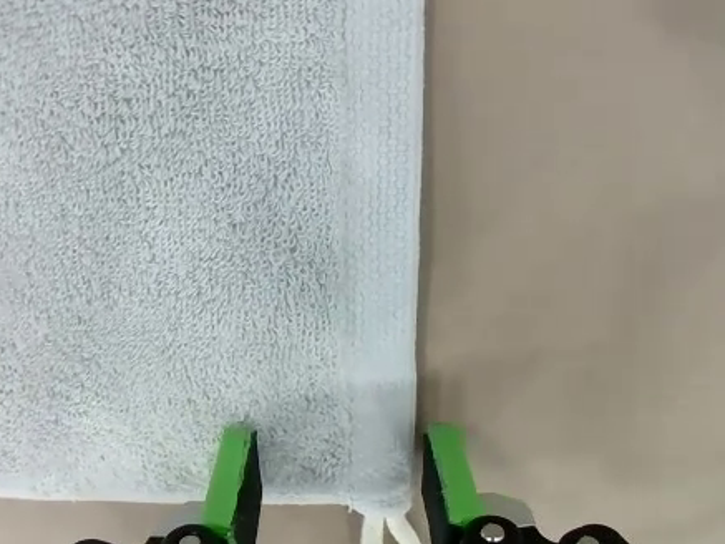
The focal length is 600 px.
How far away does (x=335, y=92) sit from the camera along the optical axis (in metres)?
0.129

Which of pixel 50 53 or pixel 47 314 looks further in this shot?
pixel 47 314

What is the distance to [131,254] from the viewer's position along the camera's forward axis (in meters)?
0.138

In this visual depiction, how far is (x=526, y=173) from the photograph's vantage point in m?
0.137

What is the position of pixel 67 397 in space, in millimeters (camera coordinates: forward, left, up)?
(149, 81, -34)

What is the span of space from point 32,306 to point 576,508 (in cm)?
16.9

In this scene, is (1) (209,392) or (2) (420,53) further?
(1) (209,392)

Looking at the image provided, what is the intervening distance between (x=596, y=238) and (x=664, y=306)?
0.030 meters

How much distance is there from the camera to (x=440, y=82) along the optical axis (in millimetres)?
129

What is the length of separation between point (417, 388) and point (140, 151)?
9.0 cm

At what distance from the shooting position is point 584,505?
6.74 inches

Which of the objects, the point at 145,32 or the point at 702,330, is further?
the point at 702,330

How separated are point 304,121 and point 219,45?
26 mm

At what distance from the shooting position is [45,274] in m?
0.138

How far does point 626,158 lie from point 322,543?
0.138 m

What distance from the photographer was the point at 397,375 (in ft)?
0.498

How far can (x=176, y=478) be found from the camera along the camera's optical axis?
159 millimetres

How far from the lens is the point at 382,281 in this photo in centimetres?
14.3

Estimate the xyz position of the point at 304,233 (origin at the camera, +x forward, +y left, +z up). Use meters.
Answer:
(0.139, 0.013, 0.009)

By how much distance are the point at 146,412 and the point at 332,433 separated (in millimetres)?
50

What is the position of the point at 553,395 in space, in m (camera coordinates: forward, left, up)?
(0.157, -0.052, -0.033)
